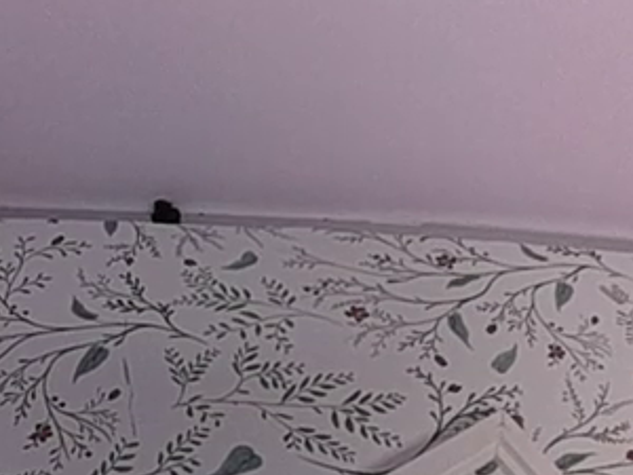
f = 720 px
* **closest between point (x=28, y=307) and point (x=228, y=459):** point (x=228, y=459)
* **distance point (x=228, y=459) to point (x=28, y=307):** 18.1 centimeters
* **larger camera distance point (x=600, y=465) or point (x=45, y=55):** point (x=45, y=55)
* **depth reading for point (x=585, y=404):** 44.6 centimeters
* **point (x=353, y=142) range from camera:** 54.0 centimeters
